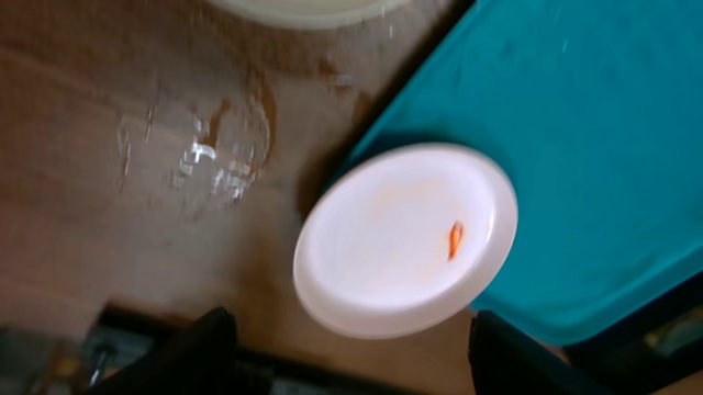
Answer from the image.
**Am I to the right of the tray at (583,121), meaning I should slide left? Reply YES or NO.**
NO

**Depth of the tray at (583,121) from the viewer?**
approx. 26.9 centimetres

